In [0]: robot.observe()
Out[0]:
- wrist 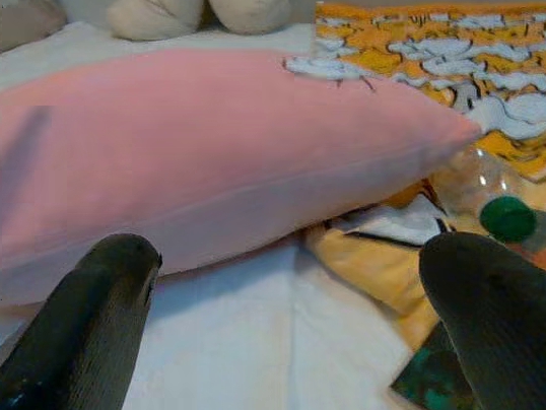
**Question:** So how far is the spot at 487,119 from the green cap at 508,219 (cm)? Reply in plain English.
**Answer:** Looks like 29.7 centimetres.

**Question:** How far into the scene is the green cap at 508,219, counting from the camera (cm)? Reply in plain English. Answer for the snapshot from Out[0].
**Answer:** It's 28.7 centimetres away.

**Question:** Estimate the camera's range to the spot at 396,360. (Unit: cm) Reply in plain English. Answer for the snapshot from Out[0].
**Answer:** About 26.2 centimetres.

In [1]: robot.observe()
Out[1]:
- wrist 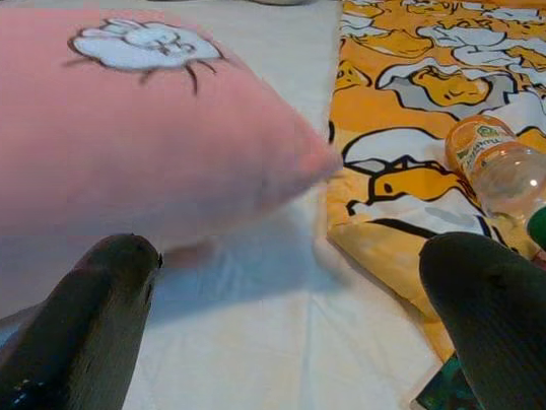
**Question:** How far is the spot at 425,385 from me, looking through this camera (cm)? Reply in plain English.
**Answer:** About 22.8 centimetres.

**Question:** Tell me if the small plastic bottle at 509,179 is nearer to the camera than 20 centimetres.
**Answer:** No.

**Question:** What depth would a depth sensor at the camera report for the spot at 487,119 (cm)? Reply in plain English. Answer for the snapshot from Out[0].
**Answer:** Somewhere near 53.5 centimetres.

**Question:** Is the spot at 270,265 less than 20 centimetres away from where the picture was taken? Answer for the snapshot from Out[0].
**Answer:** No.

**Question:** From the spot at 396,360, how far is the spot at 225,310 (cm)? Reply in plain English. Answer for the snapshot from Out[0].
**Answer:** Somewhere around 12.3 centimetres.

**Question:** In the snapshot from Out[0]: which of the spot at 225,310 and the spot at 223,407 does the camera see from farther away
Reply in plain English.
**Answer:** The spot at 225,310 is further away.

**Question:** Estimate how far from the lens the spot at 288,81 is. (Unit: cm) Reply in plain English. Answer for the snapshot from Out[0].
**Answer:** Estimated at 31.6 centimetres.

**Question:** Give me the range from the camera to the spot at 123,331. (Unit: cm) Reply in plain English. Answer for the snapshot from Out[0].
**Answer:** Looks like 7.8 centimetres.

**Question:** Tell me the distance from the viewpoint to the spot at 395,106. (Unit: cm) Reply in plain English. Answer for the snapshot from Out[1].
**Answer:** I'd say 51.2 centimetres.

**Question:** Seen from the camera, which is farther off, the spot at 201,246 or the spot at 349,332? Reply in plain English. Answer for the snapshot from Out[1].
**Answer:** That would be the spot at 201,246.

